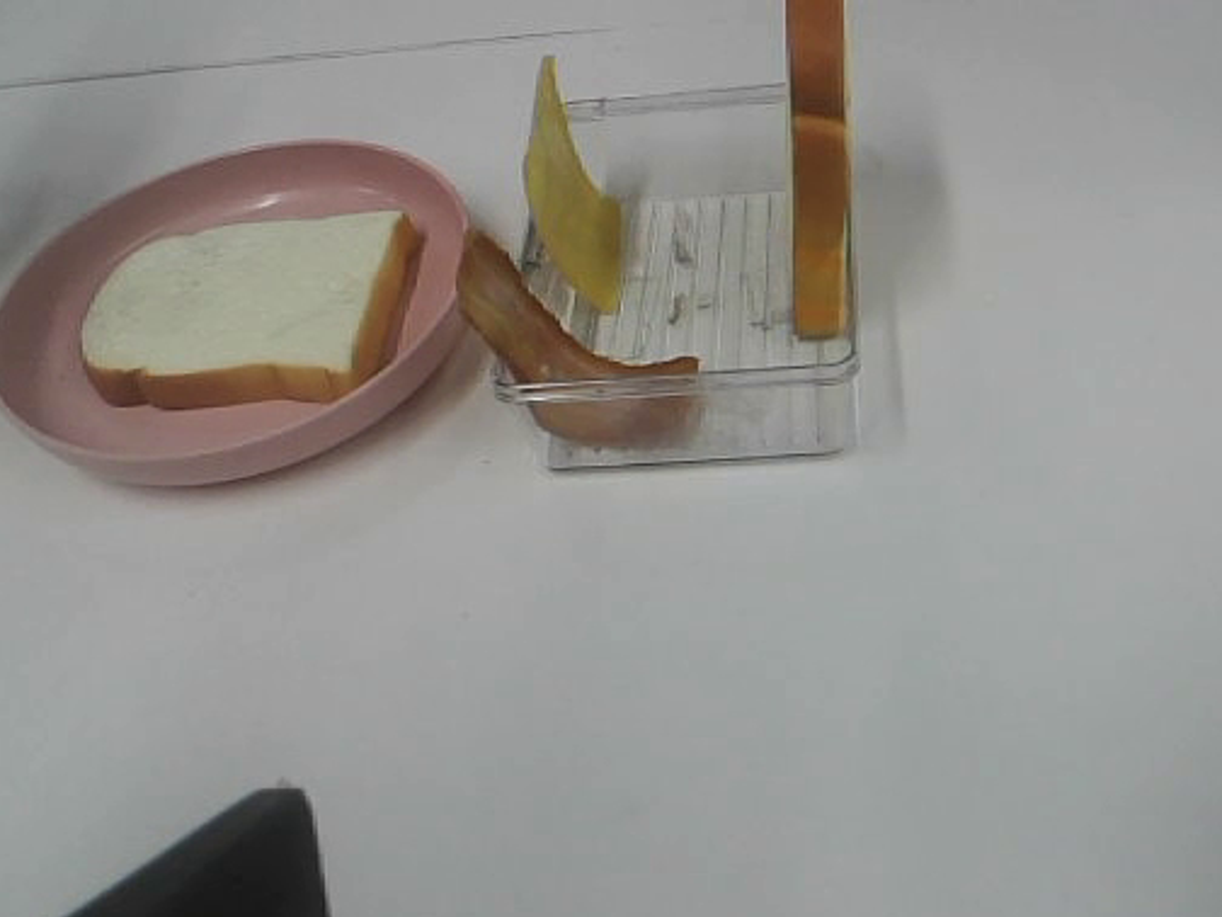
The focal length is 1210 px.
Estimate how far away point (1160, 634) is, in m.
0.399
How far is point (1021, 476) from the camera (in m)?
0.449
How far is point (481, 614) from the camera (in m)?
0.433
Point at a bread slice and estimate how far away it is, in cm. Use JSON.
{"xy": [241, 314], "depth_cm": 50.9}
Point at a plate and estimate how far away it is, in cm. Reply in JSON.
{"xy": [299, 180], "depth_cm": 58.9}
